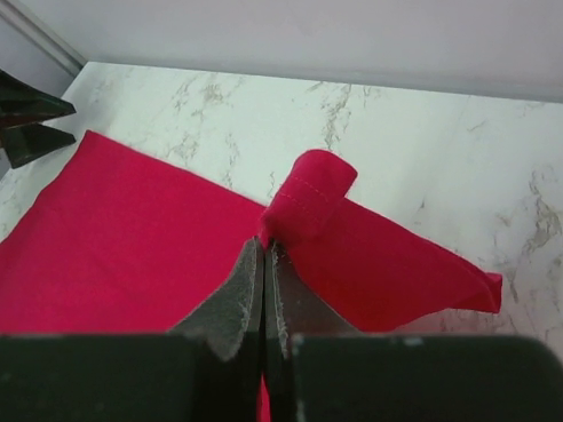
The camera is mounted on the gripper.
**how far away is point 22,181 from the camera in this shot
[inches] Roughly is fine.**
23 in

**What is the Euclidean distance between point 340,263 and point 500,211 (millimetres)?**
150 mm

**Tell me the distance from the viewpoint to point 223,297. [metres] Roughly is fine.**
0.10 m

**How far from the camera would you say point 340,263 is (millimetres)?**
168 mm

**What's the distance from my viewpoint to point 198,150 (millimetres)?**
436 mm

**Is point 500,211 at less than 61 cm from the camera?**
yes

